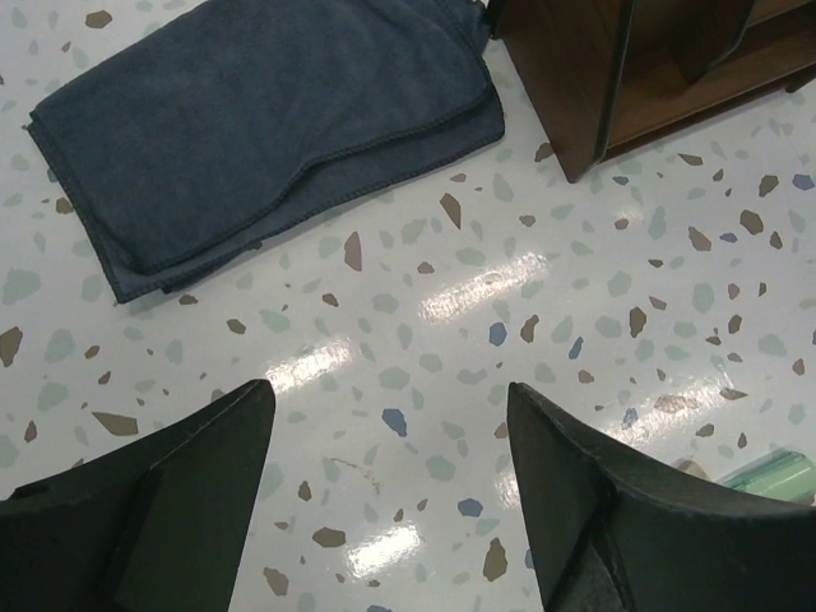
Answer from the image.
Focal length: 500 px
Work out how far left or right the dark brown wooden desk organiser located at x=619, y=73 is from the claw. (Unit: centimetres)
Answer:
right 11.4
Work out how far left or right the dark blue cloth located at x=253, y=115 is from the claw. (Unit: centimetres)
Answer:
left 10.2
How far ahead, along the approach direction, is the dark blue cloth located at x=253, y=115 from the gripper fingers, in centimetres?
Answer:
24.5
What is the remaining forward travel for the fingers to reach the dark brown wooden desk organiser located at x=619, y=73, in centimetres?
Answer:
17.9
